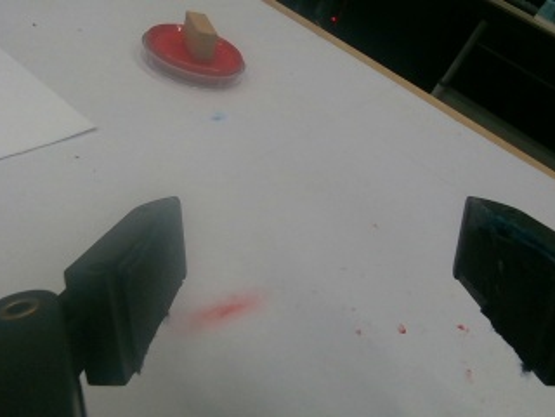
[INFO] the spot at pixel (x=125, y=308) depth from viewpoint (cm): 6.7
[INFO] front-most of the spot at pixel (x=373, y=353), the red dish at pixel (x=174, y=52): spot at pixel (x=373, y=353)
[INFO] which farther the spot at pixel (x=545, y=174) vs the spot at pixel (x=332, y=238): spot at pixel (x=545, y=174)
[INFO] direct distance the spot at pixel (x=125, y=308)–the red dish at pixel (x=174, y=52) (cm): 25.7
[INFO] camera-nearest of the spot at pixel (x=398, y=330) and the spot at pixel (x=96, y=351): spot at pixel (x=96, y=351)
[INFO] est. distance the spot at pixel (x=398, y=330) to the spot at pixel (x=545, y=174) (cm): 33.8
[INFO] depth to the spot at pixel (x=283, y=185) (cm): 23.6
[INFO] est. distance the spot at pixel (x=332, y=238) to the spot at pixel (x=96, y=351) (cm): 16.2
